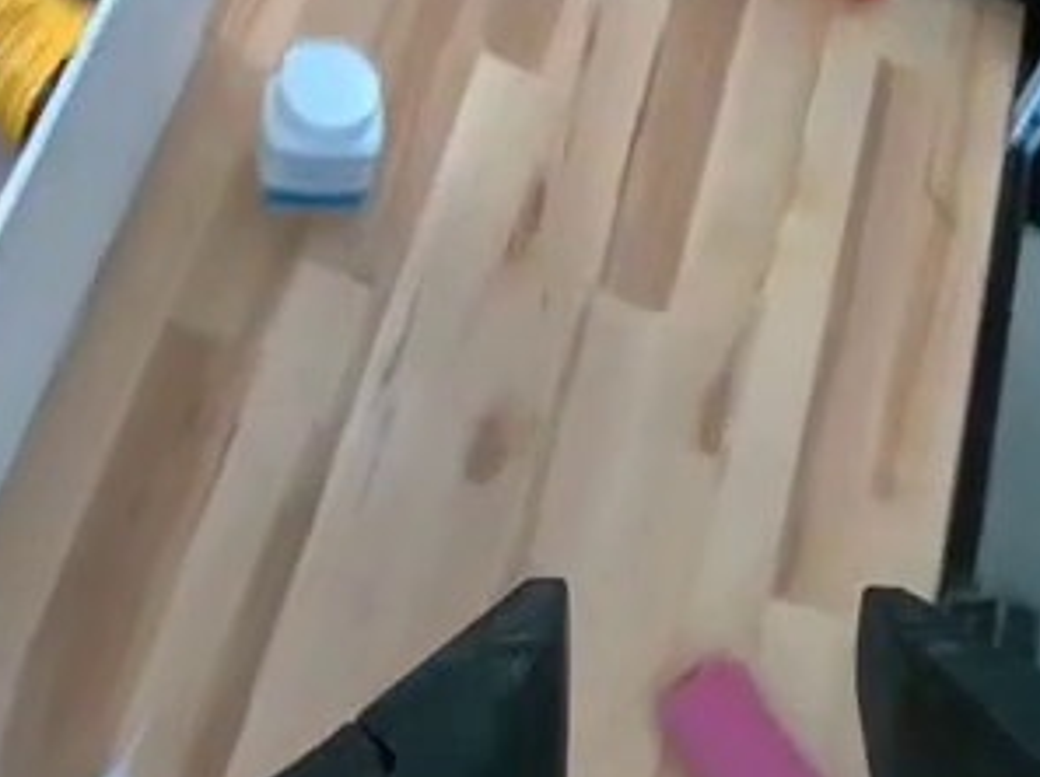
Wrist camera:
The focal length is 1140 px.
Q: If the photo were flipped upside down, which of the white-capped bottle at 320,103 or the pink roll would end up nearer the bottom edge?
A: The white-capped bottle.
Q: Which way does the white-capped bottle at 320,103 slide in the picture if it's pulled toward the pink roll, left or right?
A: Right.
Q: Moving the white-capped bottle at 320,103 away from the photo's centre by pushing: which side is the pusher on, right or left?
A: Right.
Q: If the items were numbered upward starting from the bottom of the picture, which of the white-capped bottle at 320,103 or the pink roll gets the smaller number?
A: The pink roll.
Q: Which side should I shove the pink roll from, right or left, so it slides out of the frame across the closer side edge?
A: Left.
